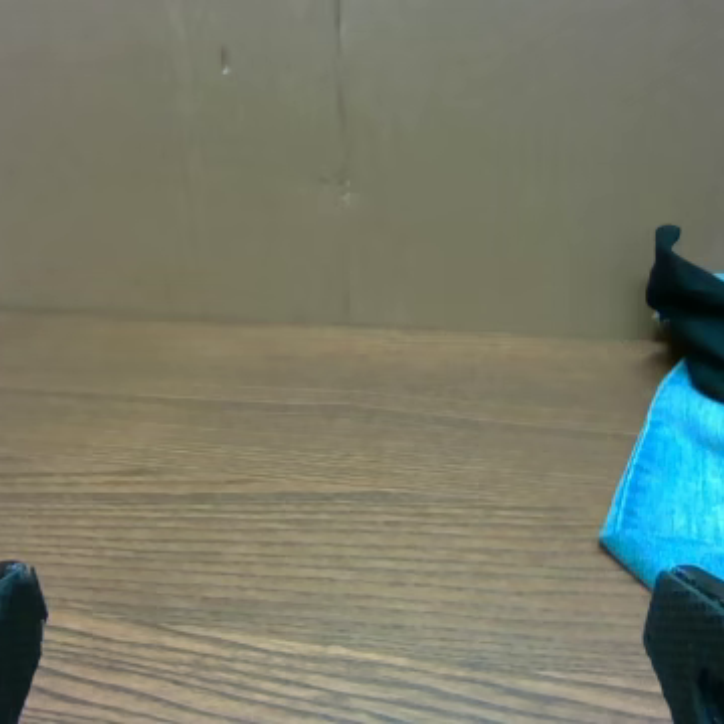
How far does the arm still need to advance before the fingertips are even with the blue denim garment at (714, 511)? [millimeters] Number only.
234
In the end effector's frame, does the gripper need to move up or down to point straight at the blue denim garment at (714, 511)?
down
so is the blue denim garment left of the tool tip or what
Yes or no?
no
